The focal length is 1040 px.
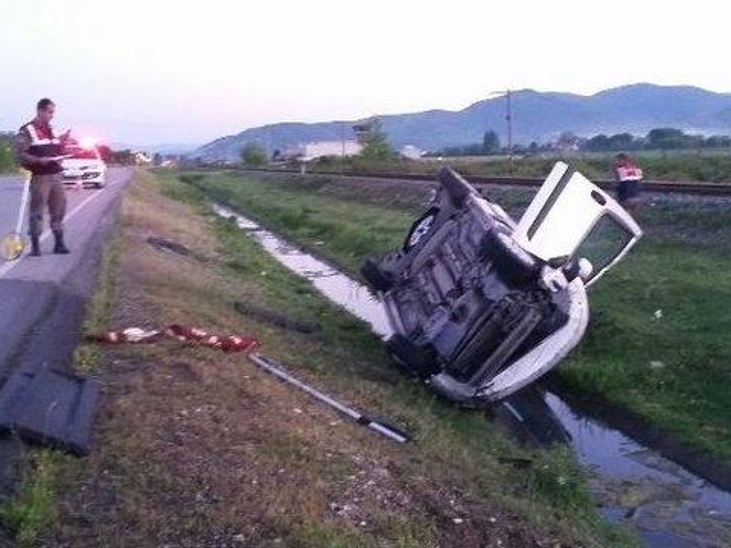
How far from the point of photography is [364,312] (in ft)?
54.4

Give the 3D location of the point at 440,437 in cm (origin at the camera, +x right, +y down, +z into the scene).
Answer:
(61, 132, 837)

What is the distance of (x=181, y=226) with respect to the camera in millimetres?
24407

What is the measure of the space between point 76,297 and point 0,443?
175 inches

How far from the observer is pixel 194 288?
12.8 m

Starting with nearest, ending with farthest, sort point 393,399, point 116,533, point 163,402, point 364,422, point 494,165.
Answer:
point 116,533
point 163,402
point 364,422
point 393,399
point 494,165

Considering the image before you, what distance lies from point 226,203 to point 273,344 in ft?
125

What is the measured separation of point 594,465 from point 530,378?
38.9 inches

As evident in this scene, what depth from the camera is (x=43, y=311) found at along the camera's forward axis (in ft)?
29.6

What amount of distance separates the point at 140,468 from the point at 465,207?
7026mm

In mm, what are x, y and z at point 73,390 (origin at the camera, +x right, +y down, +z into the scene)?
(-1759, 703, 6267)

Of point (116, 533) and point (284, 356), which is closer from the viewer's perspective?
point (116, 533)

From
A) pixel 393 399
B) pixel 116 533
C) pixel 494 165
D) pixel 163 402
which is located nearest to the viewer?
pixel 116 533

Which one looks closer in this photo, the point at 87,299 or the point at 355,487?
the point at 355,487

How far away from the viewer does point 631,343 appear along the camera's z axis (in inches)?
505

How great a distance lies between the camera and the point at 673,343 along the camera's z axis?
12481mm

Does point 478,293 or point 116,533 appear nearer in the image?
point 116,533

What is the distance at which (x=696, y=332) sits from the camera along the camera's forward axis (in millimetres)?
12619

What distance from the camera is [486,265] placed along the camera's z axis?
10132 millimetres

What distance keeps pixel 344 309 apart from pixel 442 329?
19.3ft

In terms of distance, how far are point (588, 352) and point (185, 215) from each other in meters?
19.3

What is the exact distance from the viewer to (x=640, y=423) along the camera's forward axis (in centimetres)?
1058

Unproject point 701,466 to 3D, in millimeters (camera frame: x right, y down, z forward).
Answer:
(3046, 1748, 9384)
